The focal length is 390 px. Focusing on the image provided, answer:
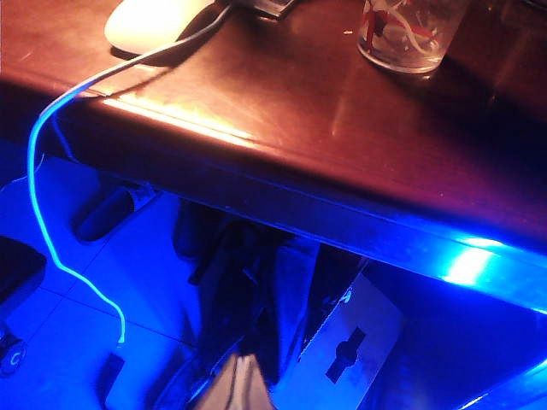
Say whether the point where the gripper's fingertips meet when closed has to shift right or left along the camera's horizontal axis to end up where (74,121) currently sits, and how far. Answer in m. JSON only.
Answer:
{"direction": "left", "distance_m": 0.130}

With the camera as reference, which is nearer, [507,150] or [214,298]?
[507,150]

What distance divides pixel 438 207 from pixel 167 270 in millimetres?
923

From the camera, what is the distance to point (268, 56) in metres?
0.313

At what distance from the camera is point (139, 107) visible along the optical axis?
254mm

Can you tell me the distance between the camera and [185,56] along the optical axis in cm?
29.9

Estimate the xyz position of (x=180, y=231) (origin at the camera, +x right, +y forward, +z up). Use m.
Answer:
(-0.285, 1.107, -0.071)

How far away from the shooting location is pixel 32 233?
1062 millimetres

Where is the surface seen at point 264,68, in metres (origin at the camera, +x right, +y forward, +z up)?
(-0.013, 0.301, 0.106)

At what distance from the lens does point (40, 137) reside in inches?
11.02

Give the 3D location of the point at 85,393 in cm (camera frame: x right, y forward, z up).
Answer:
(-41.9, 83.5, -40.2)

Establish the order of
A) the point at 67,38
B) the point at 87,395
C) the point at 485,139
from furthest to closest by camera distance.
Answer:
1. the point at 87,395
2. the point at 67,38
3. the point at 485,139

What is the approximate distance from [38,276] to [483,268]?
1.557ft

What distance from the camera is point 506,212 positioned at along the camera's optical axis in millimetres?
230

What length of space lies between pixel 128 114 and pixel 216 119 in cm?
5.6

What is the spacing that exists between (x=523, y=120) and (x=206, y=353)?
0.760 metres

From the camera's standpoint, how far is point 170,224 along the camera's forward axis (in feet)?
3.735

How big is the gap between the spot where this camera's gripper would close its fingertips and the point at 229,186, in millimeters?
175

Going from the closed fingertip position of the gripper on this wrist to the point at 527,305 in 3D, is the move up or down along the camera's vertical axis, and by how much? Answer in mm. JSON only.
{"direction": "down", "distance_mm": 26}

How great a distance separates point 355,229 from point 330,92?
0.107m

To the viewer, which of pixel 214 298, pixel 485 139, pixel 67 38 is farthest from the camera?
pixel 214 298

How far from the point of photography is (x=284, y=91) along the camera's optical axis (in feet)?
0.930

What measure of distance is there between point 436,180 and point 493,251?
2.07 inches

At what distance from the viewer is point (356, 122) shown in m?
0.269

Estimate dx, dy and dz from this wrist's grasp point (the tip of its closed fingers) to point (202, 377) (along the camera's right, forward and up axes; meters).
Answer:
(-0.158, 0.735, -0.327)

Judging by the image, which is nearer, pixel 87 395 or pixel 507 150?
pixel 507 150
